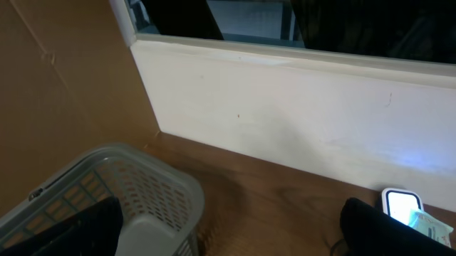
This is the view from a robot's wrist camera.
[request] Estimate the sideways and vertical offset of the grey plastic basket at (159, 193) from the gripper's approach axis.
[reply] 0.154 metres left, 0.277 metres down
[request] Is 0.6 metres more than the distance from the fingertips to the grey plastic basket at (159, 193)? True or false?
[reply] true
